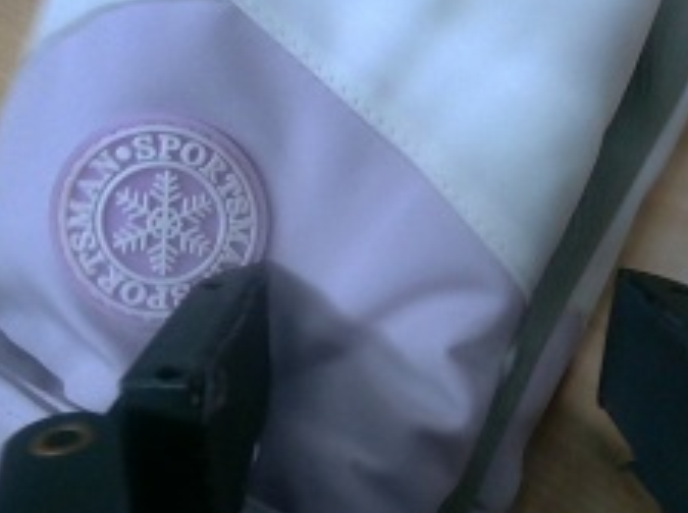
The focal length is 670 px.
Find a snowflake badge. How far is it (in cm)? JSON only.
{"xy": [160, 218], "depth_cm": 9.9}
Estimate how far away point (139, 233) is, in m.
0.099
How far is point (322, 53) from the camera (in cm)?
9.8
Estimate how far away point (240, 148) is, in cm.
9.8
